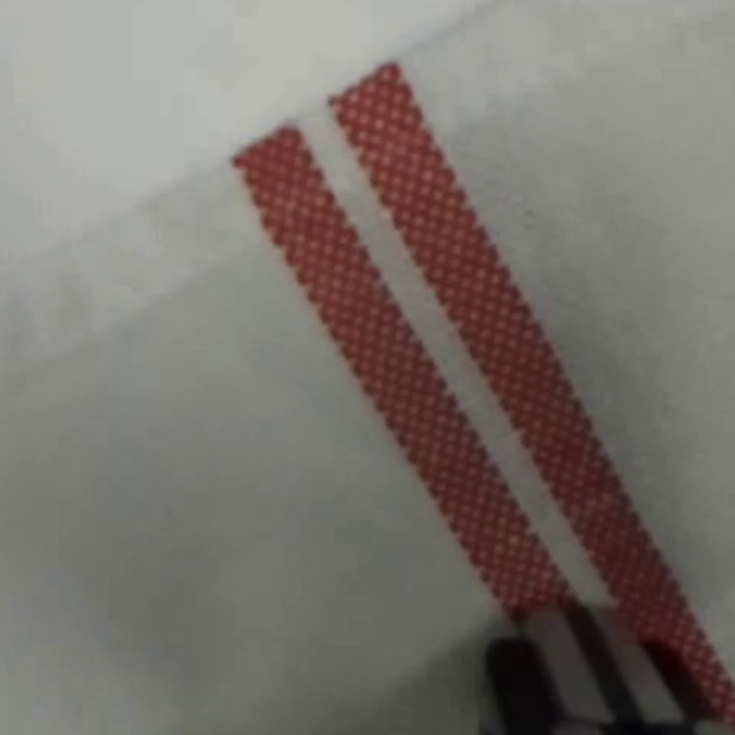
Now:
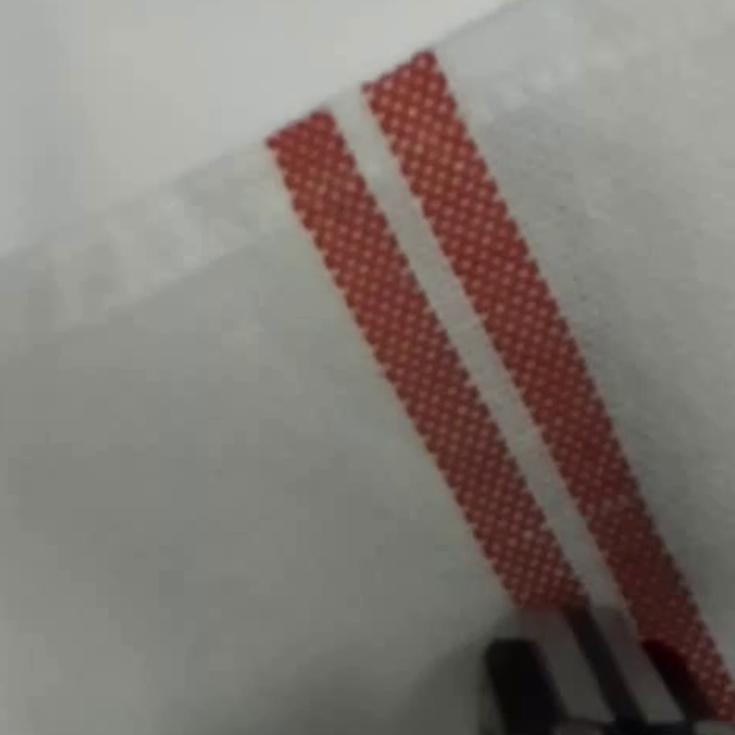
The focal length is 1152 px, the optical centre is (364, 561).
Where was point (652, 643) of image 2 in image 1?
moved
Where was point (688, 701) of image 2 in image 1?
on the gripper
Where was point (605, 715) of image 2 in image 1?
on the gripper
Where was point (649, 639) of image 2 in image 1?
moved
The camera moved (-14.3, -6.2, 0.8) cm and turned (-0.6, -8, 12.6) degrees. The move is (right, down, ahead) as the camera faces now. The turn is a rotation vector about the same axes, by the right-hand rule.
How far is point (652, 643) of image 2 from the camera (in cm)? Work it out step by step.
Match in image 1: it moved, so can't triangulate
Estimated depth: about 17.3 cm
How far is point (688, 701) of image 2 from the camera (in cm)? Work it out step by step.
Match in image 1: it moves with the camera, so can't triangulate
Estimated depth: about 15.8 cm
